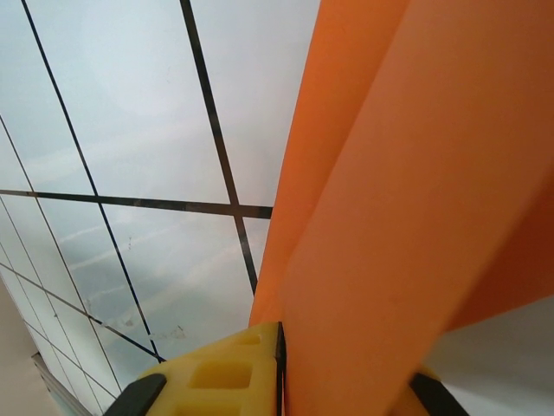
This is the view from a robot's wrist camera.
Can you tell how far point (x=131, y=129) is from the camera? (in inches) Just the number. 5
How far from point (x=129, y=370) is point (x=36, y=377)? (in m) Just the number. 0.51
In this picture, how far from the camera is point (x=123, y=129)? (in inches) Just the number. 5
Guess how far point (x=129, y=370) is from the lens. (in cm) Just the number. 25
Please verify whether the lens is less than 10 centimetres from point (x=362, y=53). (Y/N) Y.
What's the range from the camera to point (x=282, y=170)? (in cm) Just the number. 9
